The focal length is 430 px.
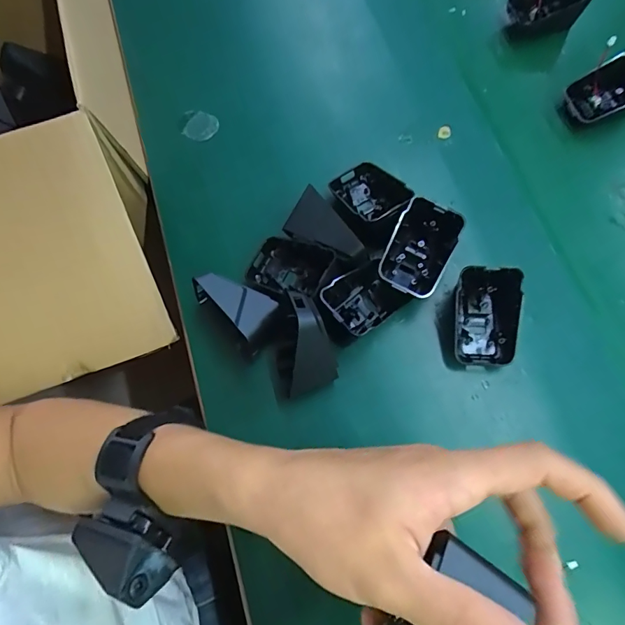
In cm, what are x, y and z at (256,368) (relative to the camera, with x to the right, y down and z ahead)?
(-4.2, 4.2, 32.6)

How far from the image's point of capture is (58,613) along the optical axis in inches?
11.91

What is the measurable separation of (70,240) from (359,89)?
0.310 metres

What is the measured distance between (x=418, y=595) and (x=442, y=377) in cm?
18.6

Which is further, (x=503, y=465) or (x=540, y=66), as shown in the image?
(x=540, y=66)

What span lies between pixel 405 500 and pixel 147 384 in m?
0.248

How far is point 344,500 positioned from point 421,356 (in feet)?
0.578

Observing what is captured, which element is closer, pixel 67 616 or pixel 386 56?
pixel 67 616

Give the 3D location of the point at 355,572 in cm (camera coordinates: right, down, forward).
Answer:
(1.6, 9.9, 16.6)

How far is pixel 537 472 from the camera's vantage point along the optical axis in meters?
0.175

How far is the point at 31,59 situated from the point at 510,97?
0.621 m

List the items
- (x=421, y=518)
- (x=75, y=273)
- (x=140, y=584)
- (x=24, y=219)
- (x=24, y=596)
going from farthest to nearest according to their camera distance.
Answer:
(x=75, y=273)
(x=24, y=219)
(x=24, y=596)
(x=140, y=584)
(x=421, y=518)

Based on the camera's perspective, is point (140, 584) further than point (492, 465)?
Yes

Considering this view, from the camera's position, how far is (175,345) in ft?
1.145

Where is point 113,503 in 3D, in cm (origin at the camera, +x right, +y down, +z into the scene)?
(-11.7, 11.2, 25.5)

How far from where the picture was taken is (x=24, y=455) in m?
0.289

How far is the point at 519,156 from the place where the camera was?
0.377m

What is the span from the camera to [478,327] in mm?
328

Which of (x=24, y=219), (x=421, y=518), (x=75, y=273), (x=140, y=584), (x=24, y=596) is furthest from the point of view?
(x=75, y=273)

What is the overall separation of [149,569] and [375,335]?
0.210 meters

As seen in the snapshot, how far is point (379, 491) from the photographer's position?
0.178 m

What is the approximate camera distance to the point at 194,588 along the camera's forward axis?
37.4cm

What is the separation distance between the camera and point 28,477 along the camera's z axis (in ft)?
0.941
